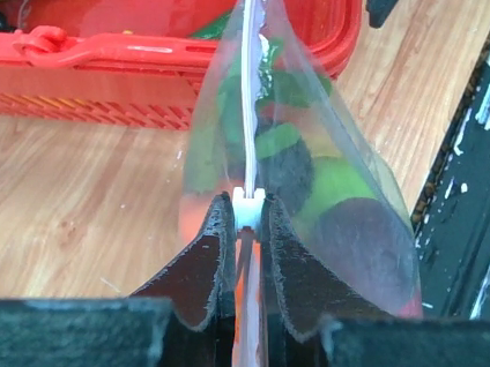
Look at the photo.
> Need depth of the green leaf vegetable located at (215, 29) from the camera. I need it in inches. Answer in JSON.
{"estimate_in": 18.2}
